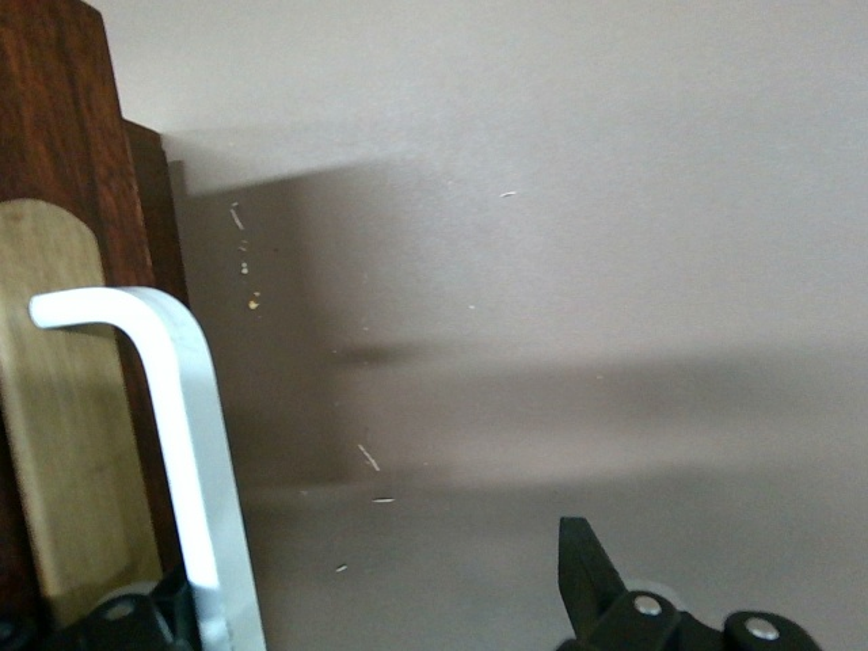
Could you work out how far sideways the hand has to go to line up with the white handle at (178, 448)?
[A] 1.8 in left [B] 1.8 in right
[A] 1.8 in left
